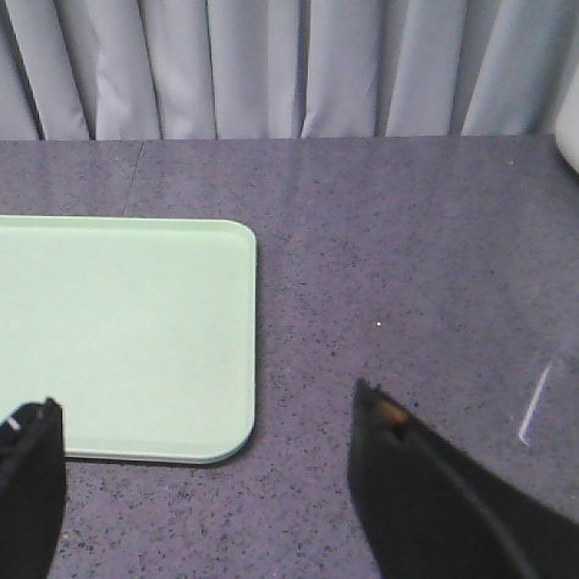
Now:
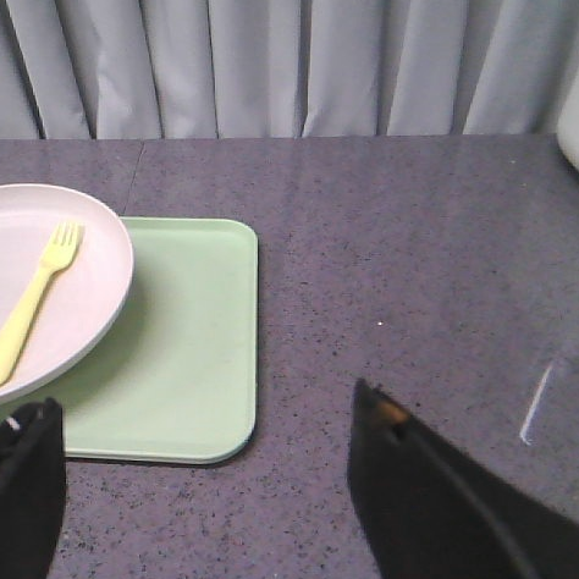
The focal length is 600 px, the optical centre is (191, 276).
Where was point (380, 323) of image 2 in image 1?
[379, 323]
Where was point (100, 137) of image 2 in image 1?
[99, 138]
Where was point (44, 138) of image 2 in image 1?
[43, 139]
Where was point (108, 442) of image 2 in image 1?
[107, 442]
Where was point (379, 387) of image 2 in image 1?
[378, 387]
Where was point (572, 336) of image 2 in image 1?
[570, 336]
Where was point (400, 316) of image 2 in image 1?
[398, 317]
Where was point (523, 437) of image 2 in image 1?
[521, 437]
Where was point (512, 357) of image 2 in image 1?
[510, 357]
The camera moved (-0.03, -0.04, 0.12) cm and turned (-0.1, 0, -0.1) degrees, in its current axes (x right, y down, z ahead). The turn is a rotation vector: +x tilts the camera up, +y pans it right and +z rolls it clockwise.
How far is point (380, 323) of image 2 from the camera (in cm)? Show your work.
Same point in image 1: (379, 323)
Lens distortion: small
Without the rotation = (379, 323) rotated by (0.1, 0, 0.1) degrees = (379, 322)
Parallax in x = 379 - 380 = -1 px, too small to triangulate
Depth: about 46.8 cm
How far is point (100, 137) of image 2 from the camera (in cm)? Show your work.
Same point in image 1: (99, 138)
Lens distortion: small
Without the rotation = (99, 138) rotated by (0.1, 0, 0.1) degrees = (99, 137)
Parallax in x = 99 - 100 = -1 px, too small to triangulate
Depth: about 75.3 cm
